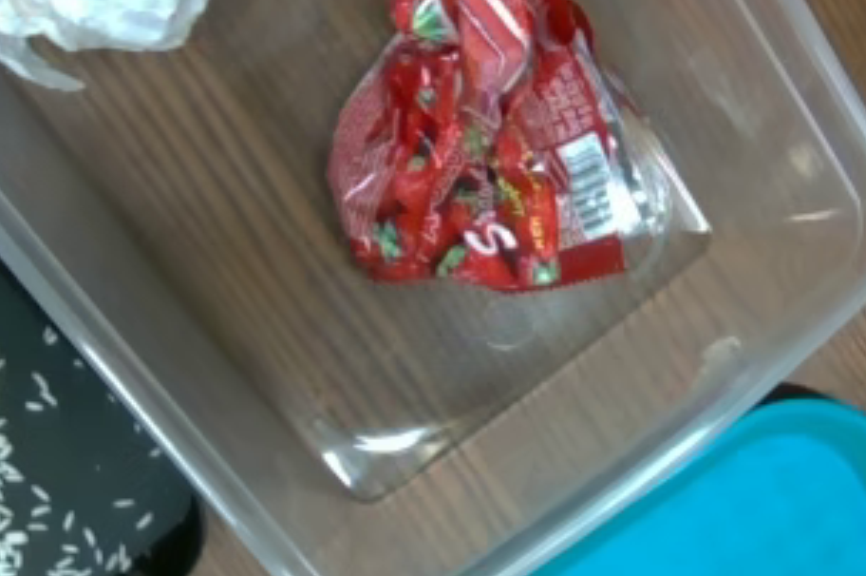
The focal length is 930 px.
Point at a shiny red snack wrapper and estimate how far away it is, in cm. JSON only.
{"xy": [482, 169], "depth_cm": 28.7}
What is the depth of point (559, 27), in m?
0.29
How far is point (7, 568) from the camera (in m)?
0.30
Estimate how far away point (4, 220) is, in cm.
20.1
